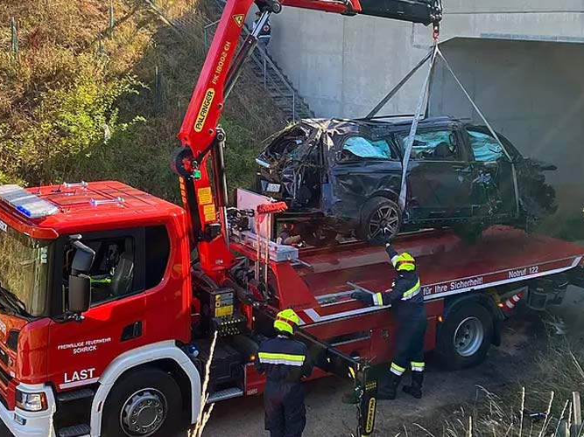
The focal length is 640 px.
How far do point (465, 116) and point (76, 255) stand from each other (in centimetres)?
1030

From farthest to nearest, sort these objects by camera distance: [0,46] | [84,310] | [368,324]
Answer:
[0,46], [368,324], [84,310]

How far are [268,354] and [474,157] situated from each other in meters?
4.76

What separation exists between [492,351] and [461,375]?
96 cm

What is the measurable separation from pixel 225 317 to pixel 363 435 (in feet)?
5.63

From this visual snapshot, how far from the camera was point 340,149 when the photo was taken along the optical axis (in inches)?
310

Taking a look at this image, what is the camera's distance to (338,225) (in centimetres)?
787

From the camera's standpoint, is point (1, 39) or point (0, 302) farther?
point (1, 39)

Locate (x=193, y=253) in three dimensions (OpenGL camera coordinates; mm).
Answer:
(-1011, -362, -6534)

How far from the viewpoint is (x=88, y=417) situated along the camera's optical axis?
5446mm

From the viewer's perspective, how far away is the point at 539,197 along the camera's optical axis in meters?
9.27

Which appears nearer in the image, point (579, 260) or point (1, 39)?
point (579, 260)

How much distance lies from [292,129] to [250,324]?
289 cm

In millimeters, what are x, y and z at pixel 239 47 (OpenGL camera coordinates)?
(-577, 1880, -7026)

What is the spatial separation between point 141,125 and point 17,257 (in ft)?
30.0

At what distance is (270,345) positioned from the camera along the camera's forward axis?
545cm

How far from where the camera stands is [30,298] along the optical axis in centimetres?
514

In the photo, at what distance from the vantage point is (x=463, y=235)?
8.94 meters

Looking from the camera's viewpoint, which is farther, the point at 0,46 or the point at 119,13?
the point at 119,13

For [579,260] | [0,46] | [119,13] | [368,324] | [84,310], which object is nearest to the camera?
[84,310]

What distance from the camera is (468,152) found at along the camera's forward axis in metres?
8.74

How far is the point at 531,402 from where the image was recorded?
6.64 m

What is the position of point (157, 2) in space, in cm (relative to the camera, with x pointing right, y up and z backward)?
(-384, 617, -1819)
